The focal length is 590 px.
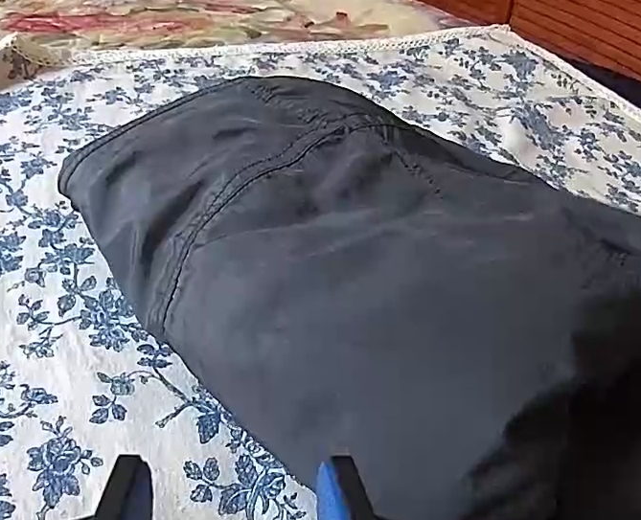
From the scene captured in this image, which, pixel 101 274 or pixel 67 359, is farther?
pixel 101 274

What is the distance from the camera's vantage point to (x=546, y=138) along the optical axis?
64.4 cm

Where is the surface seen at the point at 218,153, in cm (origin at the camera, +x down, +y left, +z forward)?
(-5.7, 5.2, 30.5)

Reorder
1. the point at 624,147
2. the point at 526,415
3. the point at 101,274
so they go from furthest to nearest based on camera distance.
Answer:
the point at 624,147
the point at 101,274
the point at 526,415

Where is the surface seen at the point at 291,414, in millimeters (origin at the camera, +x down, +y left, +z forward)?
(54, 10, 200)

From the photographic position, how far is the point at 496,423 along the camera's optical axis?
155mm

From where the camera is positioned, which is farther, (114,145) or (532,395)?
(114,145)

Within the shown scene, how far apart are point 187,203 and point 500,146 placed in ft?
1.351

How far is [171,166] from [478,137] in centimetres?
40.0

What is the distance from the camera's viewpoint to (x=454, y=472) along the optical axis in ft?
0.508

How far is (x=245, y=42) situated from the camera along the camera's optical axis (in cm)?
82.2

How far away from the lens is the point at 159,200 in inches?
11.56

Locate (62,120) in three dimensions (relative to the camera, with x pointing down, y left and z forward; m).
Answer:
(-0.141, 0.244, 0.520)

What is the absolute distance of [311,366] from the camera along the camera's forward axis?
0.651 feet

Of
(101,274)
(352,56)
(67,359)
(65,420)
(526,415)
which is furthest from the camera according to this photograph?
(352,56)

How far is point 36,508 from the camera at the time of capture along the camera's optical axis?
18.6 centimetres

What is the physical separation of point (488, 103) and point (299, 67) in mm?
244

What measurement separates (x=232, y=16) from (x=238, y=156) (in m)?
0.791

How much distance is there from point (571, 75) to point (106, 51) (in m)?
0.652

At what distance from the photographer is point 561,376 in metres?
0.158

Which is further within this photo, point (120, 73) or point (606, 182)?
point (120, 73)

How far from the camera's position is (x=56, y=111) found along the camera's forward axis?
54.1cm

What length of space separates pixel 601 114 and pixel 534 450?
0.677 metres
